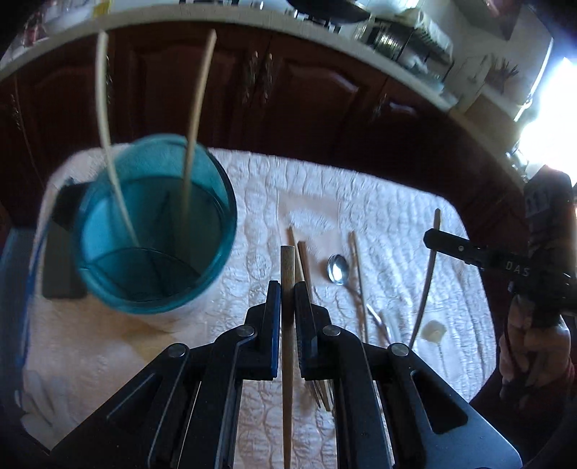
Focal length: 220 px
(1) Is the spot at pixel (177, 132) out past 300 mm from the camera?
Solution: Yes
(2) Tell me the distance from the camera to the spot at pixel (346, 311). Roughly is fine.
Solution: 263 mm
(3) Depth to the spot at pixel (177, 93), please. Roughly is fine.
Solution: 451 mm
